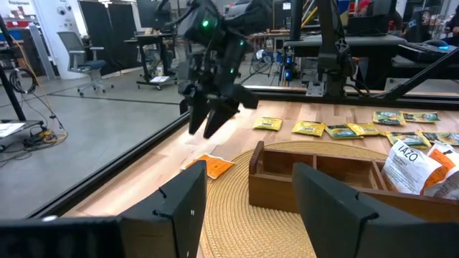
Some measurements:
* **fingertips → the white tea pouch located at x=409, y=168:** 248mm
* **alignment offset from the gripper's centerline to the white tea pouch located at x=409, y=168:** right by 193mm, down by 75mm
